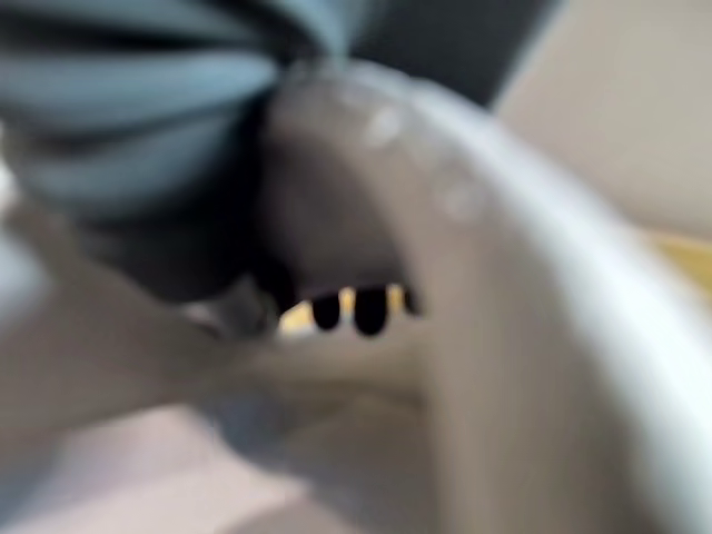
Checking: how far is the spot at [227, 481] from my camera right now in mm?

107

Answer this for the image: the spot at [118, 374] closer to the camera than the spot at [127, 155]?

No

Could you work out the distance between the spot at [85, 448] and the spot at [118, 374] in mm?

27

